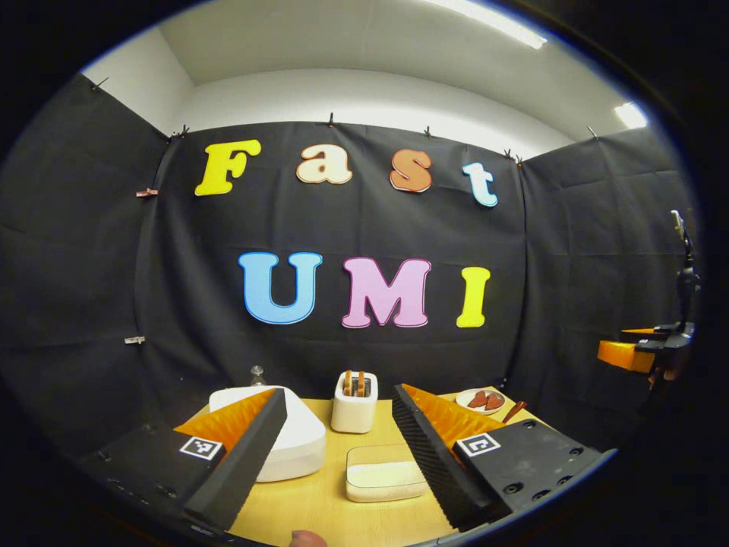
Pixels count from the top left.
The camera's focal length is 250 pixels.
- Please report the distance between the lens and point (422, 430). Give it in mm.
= 88
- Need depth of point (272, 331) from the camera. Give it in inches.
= 33.9
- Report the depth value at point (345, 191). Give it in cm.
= 96.5
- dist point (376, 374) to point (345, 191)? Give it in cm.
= 85.5
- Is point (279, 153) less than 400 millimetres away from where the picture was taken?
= no
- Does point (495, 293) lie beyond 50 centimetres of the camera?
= yes
